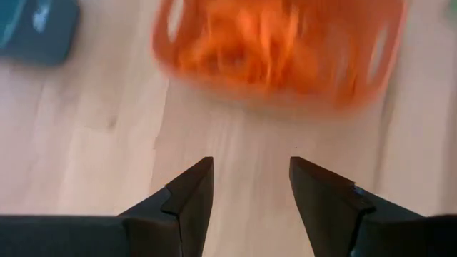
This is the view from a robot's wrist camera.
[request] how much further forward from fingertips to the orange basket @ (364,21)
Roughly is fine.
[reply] 4 in
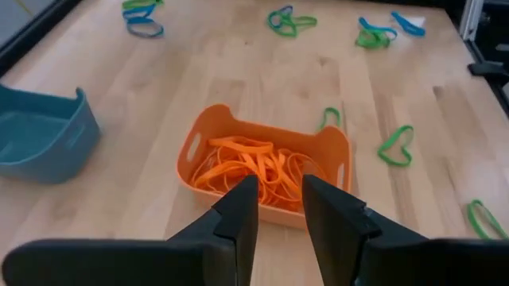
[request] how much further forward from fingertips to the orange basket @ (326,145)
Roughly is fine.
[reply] 6 in
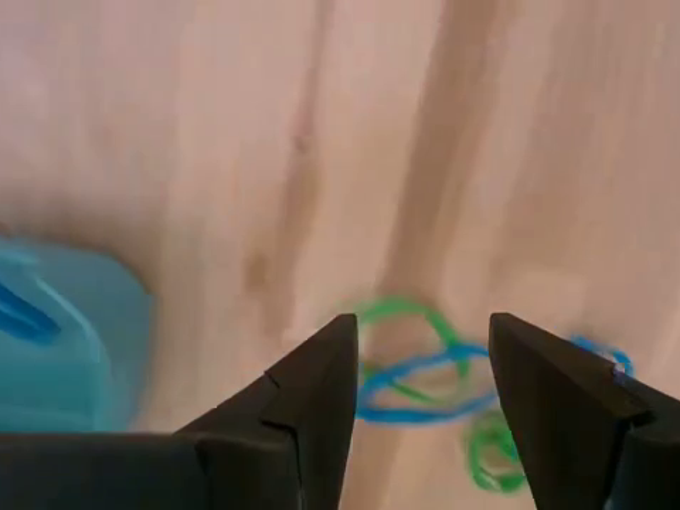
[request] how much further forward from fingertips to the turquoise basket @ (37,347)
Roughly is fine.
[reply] 3 in
